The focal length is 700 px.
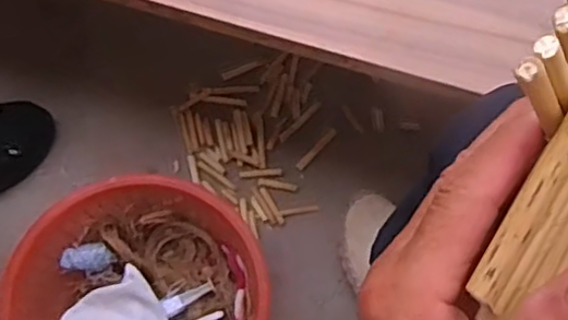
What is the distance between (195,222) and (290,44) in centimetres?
28.4

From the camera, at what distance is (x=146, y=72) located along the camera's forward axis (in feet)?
3.045

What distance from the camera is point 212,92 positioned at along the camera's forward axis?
2.984 feet

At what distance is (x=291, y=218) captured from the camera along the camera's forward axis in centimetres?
85.7

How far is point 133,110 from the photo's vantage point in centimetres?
92.3

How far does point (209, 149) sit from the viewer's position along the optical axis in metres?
0.884

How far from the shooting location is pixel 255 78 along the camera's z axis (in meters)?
0.903

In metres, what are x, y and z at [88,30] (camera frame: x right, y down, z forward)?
(-0.238, -0.163, 0.944)

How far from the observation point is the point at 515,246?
0.188 m

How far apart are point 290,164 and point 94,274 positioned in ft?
0.820

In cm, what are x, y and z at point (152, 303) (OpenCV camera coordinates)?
(-13.7, 15.3, 78.9)

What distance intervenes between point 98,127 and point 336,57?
1.369 feet

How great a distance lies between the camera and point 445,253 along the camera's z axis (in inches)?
7.94

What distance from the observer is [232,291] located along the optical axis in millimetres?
815

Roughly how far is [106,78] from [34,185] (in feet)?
0.512

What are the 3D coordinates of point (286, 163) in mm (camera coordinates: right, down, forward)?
(6, 4, 865)
